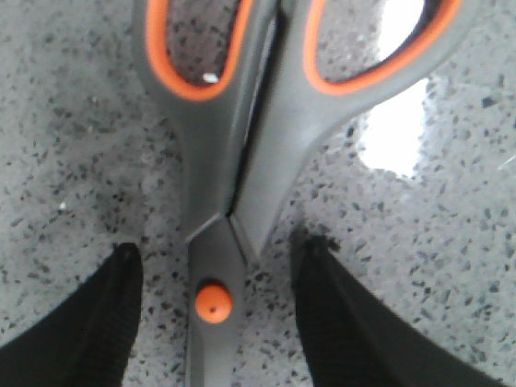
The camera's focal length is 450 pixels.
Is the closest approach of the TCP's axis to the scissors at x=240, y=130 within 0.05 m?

Yes

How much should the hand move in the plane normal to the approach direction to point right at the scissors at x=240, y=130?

5 mm to the right, 35 mm up

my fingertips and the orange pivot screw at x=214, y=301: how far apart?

~12 mm

